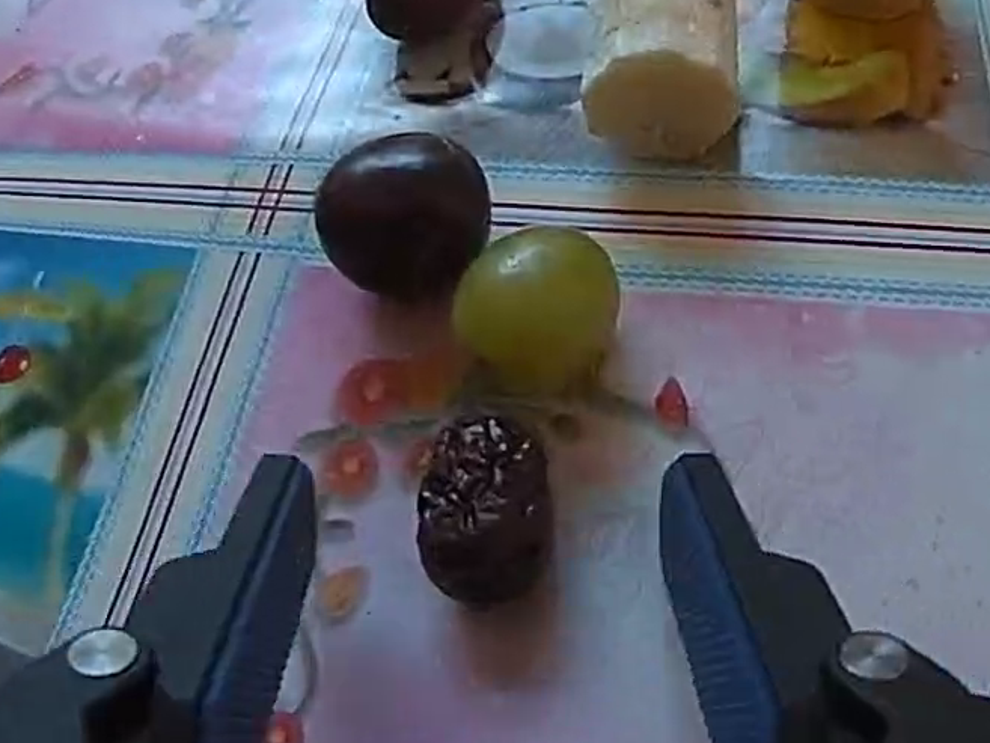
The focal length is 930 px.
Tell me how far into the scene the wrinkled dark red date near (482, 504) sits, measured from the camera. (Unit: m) 0.113 m
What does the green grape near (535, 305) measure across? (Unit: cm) 2.3 cm
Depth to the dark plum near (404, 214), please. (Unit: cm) 13.4 cm
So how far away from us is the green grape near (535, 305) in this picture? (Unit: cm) 12.3 cm
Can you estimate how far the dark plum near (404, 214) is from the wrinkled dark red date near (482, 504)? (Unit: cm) 4.4 cm
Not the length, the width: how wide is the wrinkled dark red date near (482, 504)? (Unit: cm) 1.7 cm
